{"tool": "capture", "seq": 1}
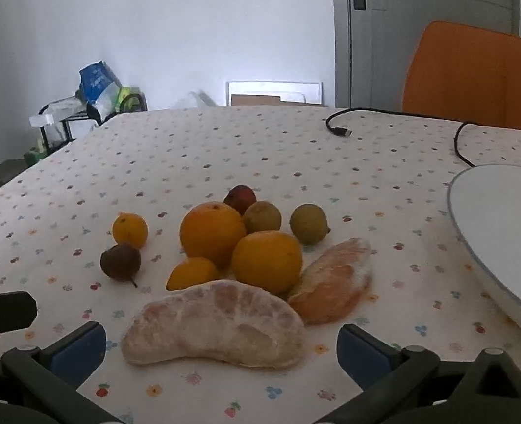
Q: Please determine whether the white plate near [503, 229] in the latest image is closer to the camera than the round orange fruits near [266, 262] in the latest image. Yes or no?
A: no
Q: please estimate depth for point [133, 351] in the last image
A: I'd estimate 16.0 centimeters.
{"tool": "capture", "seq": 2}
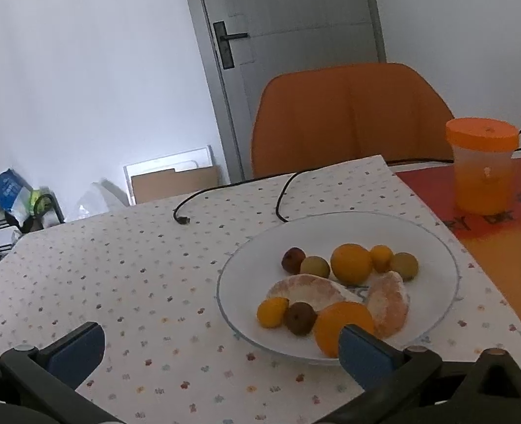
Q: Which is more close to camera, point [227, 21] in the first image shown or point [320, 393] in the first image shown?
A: Point [320, 393] in the first image shown is in front.
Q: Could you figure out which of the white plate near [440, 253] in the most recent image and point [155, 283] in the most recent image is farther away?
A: I think point [155, 283] in the most recent image.
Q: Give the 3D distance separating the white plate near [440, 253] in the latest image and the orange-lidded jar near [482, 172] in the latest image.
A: Close to 16.6 centimeters.
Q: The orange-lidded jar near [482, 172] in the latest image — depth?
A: It's 38.9 centimeters away.
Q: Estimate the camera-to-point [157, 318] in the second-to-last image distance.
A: Depth: 17.0 centimeters.
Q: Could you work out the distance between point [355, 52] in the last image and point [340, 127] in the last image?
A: I get 106.7 centimeters.
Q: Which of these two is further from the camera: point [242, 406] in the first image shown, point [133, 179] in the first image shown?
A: Looks like point [133, 179] in the first image shown.
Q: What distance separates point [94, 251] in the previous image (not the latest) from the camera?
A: About 24.6 centimeters.
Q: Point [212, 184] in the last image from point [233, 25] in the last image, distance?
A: I'd say 78.3 centimeters.
